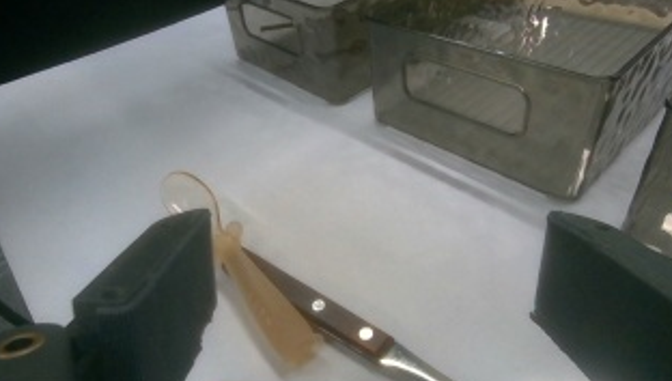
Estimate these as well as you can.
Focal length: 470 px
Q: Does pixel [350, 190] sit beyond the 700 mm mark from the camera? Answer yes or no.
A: no
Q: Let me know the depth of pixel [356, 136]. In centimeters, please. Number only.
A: 33
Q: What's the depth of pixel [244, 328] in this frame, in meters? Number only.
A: 0.22
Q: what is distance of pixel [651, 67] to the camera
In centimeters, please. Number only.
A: 25
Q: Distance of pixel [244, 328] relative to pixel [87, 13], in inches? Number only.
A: 47
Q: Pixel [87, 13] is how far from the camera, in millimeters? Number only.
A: 1149
